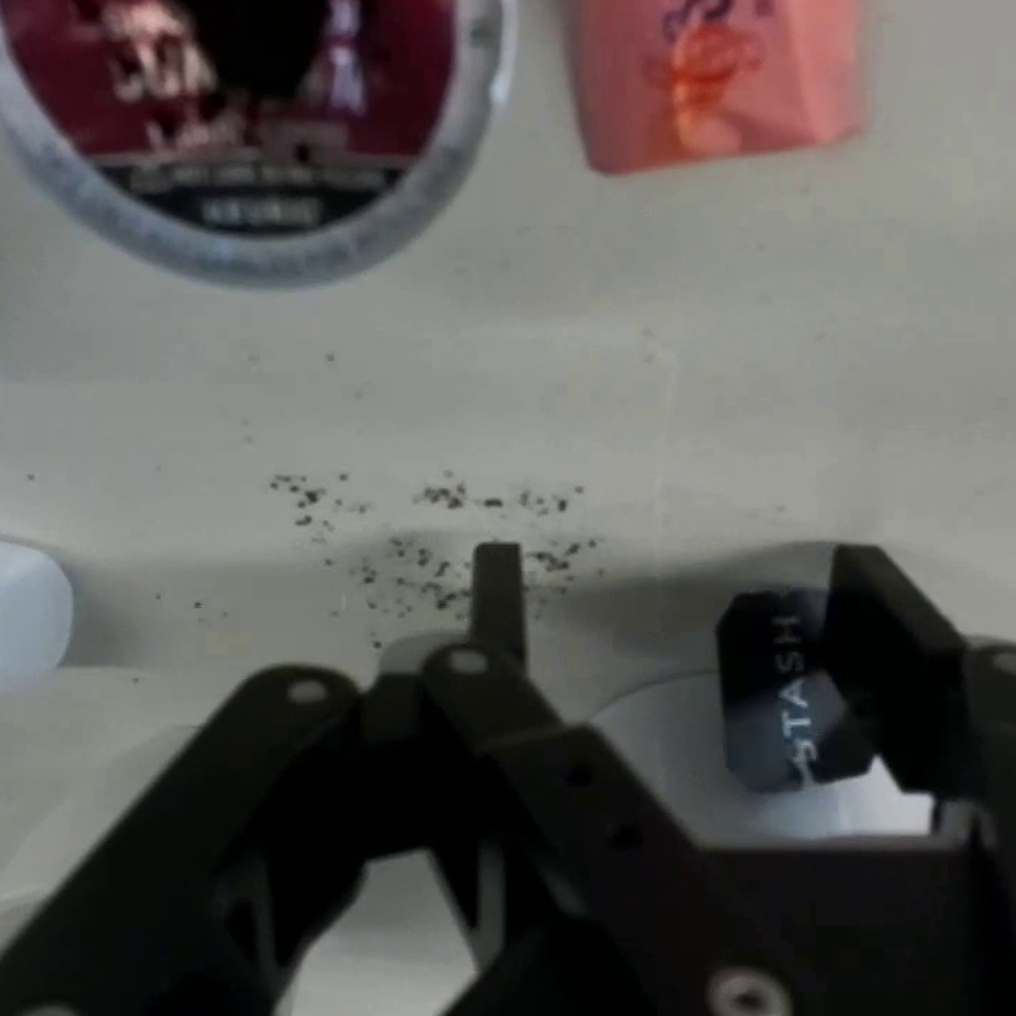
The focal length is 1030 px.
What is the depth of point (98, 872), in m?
0.09
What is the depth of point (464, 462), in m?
0.17
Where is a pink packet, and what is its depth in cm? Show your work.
Position in the image: (718, 79)
Opposite edges: (579, 87), (857, 72)
Size in the image = sqrt((857 - 579)**2 + (87 - 72)**2) = 278 px
Real size ~ 3.2 cm
Depth = focal length * real size / size in the image = 1030 * 3.2 / 278 = 11.9 cm
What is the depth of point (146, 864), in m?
0.09
